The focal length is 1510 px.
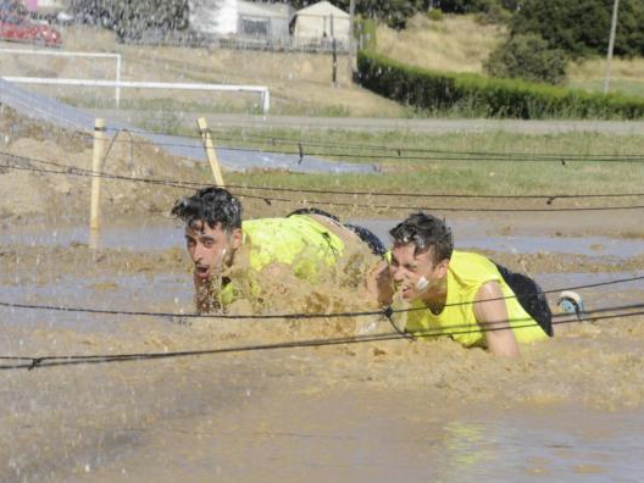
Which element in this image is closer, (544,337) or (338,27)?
(544,337)

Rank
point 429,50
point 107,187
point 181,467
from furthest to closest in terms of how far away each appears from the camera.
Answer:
point 429,50 → point 107,187 → point 181,467

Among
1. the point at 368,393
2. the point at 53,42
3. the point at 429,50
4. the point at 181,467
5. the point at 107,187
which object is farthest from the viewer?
the point at 429,50

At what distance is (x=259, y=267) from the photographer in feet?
30.3

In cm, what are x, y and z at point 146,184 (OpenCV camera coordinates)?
(-241, -78, 2079)

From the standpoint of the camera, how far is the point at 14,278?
1407 cm

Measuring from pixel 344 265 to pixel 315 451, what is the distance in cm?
232

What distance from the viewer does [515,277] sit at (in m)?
9.48

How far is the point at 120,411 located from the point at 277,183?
14168 mm

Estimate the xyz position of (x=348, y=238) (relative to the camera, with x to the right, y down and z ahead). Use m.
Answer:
(0.17, -0.02, 9.90)

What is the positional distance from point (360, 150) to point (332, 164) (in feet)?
10.0

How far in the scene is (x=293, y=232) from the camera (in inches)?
376

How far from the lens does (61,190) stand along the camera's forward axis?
20.0 m

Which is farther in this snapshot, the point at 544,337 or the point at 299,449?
the point at 544,337

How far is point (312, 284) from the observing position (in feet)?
31.4

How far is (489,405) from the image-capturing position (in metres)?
8.68

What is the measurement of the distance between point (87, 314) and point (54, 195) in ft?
27.2

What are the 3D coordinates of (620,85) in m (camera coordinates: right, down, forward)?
(13.74, -7.16, 69.66)

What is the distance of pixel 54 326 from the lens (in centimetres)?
1128

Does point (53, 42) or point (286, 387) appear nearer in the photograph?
point (286, 387)

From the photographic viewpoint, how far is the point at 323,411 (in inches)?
332

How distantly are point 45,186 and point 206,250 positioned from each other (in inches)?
448

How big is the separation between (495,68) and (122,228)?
2068 inches
